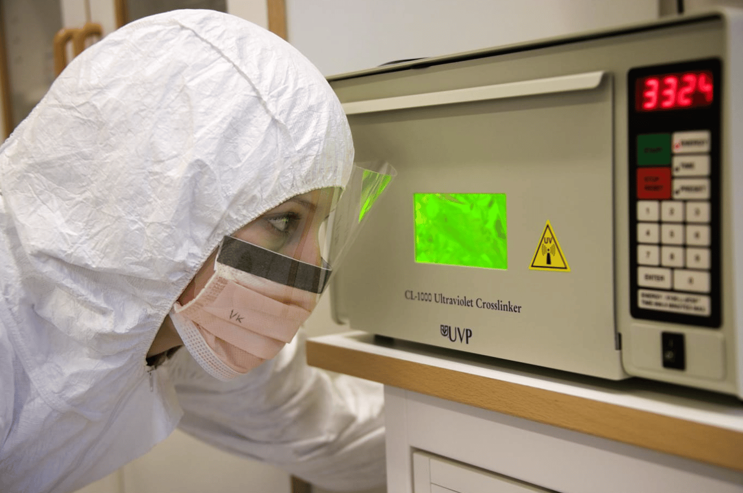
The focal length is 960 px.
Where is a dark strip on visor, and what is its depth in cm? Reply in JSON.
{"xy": [272, 265], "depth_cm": 77.4}
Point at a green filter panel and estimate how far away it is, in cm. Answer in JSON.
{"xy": [461, 229], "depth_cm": 77.9}
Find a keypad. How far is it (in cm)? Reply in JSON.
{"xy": [674, 222], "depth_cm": 65.0}
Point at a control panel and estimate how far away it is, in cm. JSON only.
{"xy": [674, 194], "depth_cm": 64.8}
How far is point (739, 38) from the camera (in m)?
0.620
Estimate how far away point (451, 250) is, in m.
0.786
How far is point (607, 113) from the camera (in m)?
0.676
